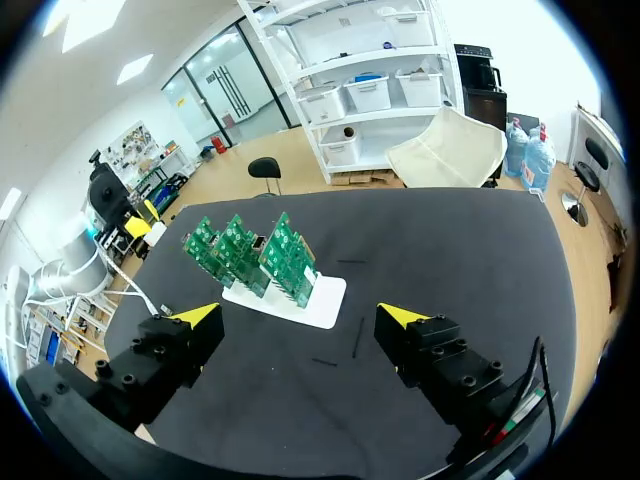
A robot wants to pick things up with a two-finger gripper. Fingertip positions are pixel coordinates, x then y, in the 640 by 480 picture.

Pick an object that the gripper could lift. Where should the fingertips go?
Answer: [[266, 282], [297, 226]]

